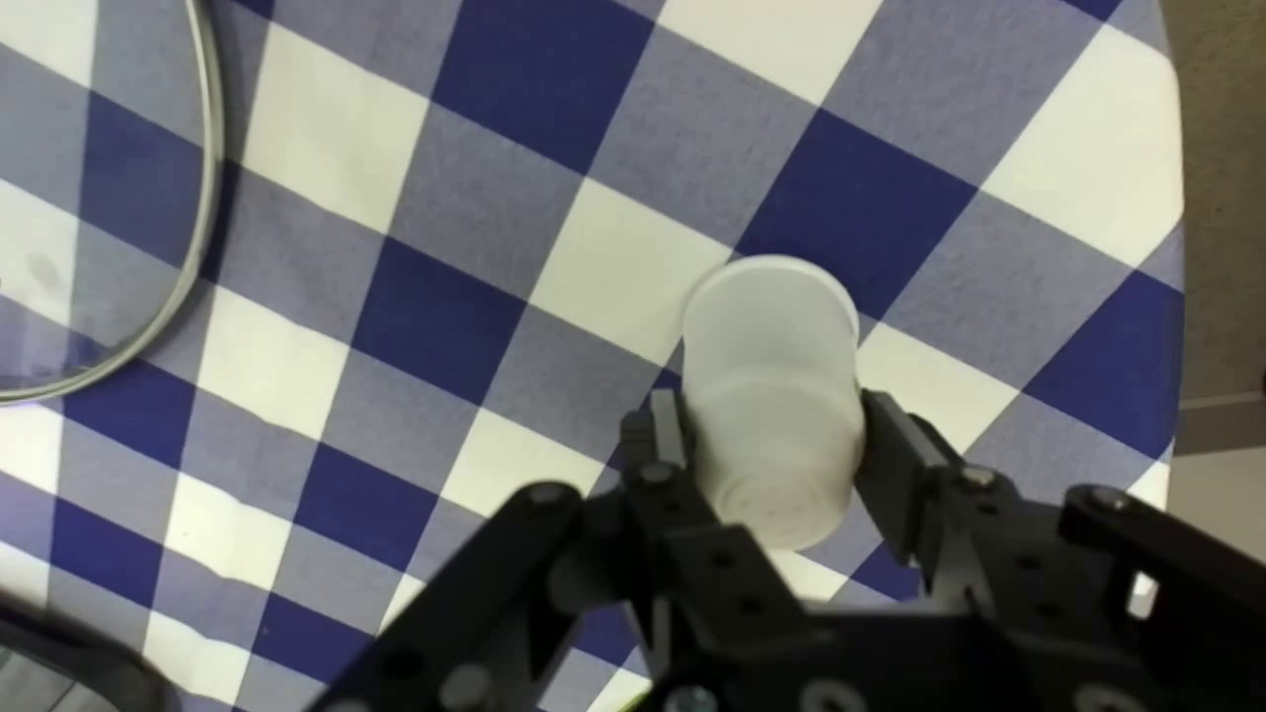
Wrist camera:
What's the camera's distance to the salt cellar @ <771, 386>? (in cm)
about 15.1 centimetres
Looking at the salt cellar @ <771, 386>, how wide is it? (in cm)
about 3.7 centimetres
